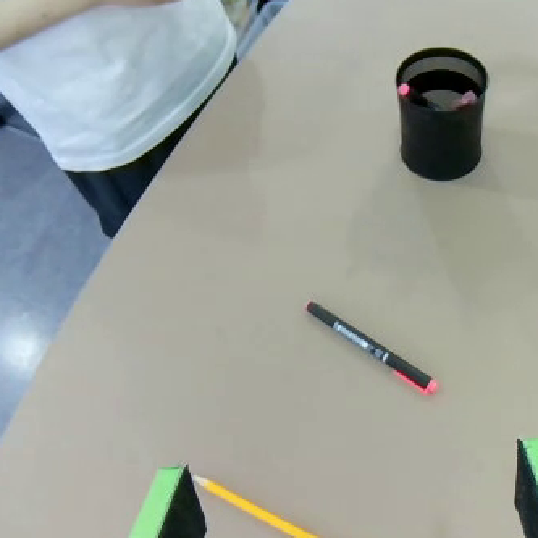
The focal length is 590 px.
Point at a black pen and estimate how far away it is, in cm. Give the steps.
Pixel: (416, 377)
Edges: (307, 305), (435, 390)
Apparent size = √((435 - 307)² + (390 - 305)²) = 154 px
Actual size ≈ 13.4 cm
Depth = focal length · actual size / apparent size = 590 · 13.4 / 154 = 51.3 cm
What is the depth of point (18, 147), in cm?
204.6
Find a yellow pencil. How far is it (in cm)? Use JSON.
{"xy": [233, 498], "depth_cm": 45.1}
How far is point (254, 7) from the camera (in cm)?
194.1
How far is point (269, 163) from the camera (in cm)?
59.8
